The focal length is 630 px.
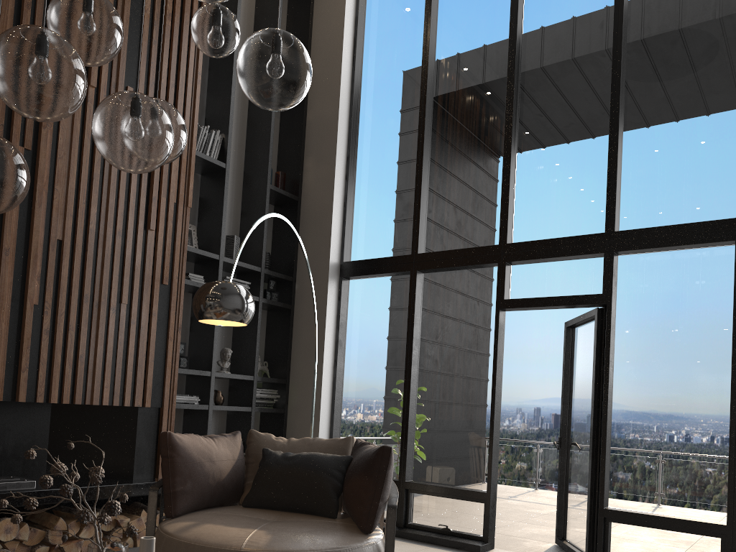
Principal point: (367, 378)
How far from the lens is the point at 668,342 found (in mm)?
4521

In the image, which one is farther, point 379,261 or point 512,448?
point 512,448

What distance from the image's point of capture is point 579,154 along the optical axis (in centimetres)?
500

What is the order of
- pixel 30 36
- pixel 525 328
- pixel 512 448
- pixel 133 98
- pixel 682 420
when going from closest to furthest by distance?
pixel 30 36
pixel 133 98
pixel 682 420
pixel 512 448
pixel 525 328

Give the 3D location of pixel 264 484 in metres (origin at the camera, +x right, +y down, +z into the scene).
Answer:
(-0.66, 0.67, 4.02)

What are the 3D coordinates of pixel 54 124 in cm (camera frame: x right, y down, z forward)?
(-207, -168, 416)

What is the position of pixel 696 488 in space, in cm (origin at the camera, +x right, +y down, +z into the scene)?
(227, 76, 435)

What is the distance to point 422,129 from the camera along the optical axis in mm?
5763

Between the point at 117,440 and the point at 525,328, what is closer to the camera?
the point at 117,440

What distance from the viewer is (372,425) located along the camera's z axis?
5.97 metres

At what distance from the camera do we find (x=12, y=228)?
3.95 metres

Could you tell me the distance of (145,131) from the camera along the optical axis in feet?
6.08

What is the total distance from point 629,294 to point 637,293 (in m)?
0.05

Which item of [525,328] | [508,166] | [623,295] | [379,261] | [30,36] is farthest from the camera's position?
[525,328]

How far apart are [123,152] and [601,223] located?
3.95m

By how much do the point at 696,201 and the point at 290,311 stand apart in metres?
3.64

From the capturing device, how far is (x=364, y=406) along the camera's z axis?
238 inches

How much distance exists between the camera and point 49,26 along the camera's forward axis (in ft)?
6.77

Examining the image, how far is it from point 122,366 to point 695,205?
14.1ft

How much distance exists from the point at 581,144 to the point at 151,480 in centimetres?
424

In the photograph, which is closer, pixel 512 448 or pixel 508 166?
pixel 508 166

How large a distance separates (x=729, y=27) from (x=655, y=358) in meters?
2.38

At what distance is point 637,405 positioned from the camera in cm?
461
